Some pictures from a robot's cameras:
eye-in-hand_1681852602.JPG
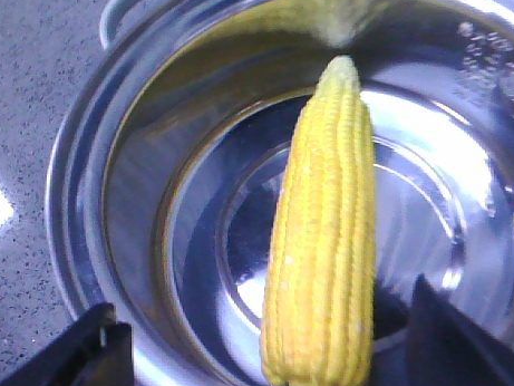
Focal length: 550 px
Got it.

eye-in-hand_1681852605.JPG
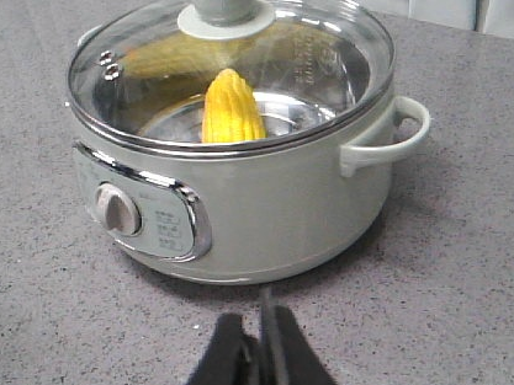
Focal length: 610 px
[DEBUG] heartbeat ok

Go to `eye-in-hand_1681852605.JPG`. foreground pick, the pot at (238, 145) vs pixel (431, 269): the pot at (238, 145)
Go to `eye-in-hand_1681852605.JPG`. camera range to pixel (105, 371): 40.7 centimeters
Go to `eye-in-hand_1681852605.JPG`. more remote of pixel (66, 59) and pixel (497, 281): pixel (66, 59)
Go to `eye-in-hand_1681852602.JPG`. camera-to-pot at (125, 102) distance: 25.8 centimeters
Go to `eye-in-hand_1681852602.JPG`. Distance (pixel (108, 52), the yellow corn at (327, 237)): 13.3 centimeters
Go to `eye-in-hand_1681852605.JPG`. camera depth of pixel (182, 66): 52.3 centimeters
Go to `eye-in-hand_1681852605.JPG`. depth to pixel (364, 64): 44.1 centimeters
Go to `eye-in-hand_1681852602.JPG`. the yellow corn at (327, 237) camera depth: 23.5 centimeters
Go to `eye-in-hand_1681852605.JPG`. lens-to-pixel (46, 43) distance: 79.6 centimeters
